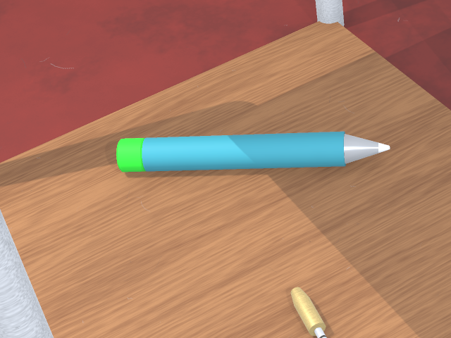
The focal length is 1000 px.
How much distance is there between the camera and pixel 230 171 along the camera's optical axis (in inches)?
20.63

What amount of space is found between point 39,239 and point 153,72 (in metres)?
0.15

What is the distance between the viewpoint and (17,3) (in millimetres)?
697

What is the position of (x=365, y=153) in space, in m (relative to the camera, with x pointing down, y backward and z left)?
(-0.008, -0.505, -0.071)

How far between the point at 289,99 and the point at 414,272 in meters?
0.15

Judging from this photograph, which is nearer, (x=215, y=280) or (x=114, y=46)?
(x=215, y=280)

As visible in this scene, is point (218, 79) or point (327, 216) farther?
point (218, 79)

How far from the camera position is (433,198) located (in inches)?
19.19

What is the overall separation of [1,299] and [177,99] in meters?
0.31

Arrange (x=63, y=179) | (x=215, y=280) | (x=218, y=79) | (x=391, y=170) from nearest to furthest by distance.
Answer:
(x=215, y=280)
(x=391, y=170)
(x=63, y=179)
(x=218, y=79)

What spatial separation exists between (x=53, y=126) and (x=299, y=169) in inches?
6.20

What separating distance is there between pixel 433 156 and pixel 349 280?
0.09 meters

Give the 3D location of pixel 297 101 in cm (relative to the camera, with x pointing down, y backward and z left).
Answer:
(-3.8, -55.9, -4.0)

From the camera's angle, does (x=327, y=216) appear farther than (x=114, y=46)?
No

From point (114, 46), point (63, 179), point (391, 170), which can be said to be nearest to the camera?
point (391, 170)

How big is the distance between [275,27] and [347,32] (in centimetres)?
5.0

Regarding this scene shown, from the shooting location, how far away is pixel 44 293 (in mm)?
479

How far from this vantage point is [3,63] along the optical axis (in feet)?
2.12

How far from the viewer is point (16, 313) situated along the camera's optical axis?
0.927 ft

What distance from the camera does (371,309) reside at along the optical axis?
0.44m

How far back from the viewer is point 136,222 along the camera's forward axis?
0.51m

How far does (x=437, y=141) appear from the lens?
51.8 cm

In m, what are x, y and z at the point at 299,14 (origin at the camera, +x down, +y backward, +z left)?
(-0.098, -0.636, -0.047)
